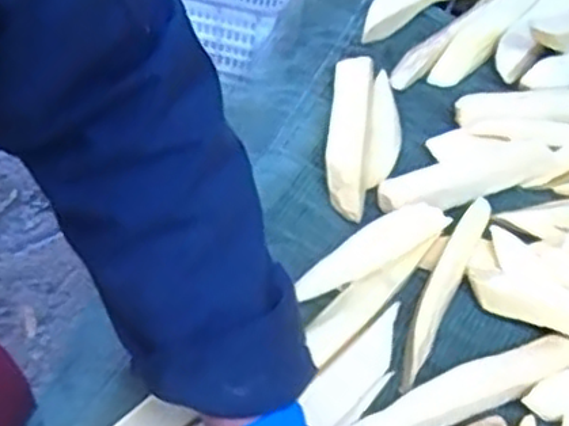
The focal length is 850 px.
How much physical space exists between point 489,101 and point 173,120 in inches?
16.52

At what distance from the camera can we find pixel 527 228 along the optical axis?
0.67 m

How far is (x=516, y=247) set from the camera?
2.135ft

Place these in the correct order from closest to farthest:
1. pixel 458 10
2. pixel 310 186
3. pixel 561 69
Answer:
pixel 310 186, pixel 561 69, pixel 458 10

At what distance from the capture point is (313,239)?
65.5 centimetres

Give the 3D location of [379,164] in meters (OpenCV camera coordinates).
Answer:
(0.076, -0.039, 0.689)

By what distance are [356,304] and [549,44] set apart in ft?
1.09

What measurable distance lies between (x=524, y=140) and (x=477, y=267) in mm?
128

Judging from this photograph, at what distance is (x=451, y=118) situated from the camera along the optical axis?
0.74m

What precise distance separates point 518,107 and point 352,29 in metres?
0.17

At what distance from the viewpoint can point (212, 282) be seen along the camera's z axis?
0.42m

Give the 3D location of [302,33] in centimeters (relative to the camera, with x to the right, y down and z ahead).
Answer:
(1.6, -16.8, 79.6)

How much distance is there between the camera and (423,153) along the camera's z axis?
2.294ft

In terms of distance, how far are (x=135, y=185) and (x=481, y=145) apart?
38.3 cm

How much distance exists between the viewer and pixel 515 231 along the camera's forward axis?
2.162 feet

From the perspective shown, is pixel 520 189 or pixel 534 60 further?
pixel 534 60

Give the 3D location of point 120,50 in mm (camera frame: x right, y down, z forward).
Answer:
(-72, -71, 369)

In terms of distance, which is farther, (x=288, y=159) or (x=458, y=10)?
(x=458, y=10)

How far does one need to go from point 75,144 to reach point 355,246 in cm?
28.4

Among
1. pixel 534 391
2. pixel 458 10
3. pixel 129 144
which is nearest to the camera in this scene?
pixel 129 144

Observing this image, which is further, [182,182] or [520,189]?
[520,189]

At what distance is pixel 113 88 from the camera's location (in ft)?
1.24

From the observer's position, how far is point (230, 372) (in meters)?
0.42
